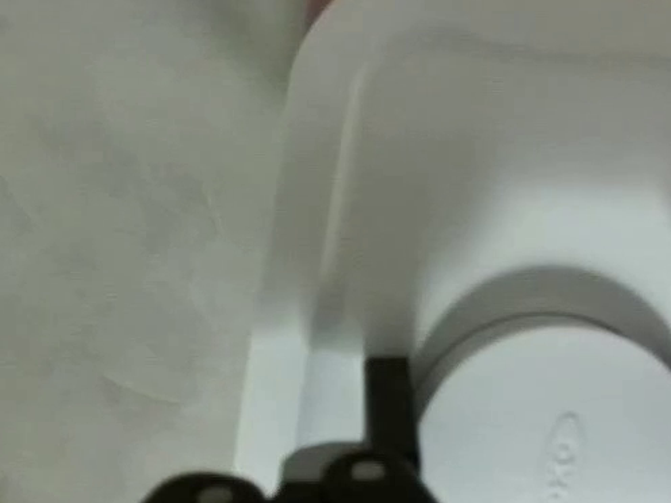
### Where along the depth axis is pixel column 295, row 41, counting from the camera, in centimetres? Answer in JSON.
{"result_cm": 33.2}

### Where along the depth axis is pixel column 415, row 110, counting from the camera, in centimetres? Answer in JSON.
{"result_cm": 17.3}

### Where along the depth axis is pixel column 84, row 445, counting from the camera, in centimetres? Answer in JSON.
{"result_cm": 37.1}

